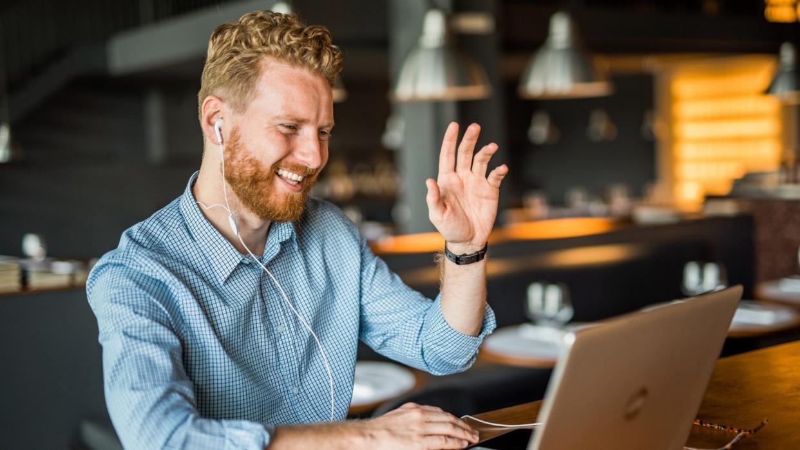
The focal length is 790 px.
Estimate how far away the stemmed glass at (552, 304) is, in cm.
334.2
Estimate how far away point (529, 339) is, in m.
3.174
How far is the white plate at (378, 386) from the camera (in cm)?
264.6
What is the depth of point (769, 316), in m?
3.377
